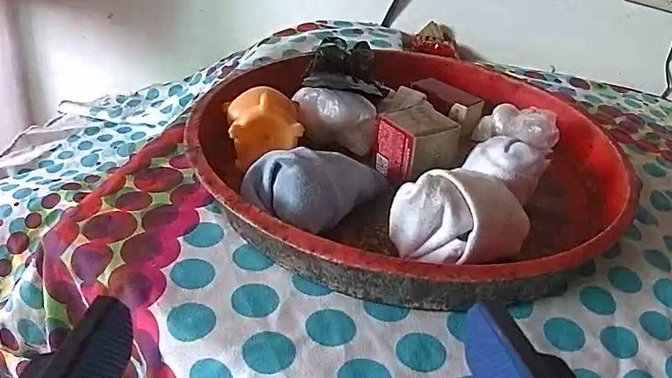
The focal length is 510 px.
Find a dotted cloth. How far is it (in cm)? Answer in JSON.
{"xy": [348, 375], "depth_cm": 21.4}
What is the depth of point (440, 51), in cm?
60.3
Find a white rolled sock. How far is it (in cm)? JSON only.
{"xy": [460, 222], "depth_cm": 25.0}
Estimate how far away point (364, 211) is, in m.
0.323
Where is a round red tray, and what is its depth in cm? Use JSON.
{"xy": [595, 242], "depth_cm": 23.6}
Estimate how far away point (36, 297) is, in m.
0.316
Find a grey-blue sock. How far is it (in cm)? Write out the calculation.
Position in the image: (309, 188)
Edge pixels: (255, 163), (359, 208)
Size in the image = sqrt((359 - 255)^2 + (208 - 163)^2) = 113 px
True size: about 6.7 cm
Distance = focal length * true size / size in the image = 510 * 6.7 / 113 = 30.2 cm
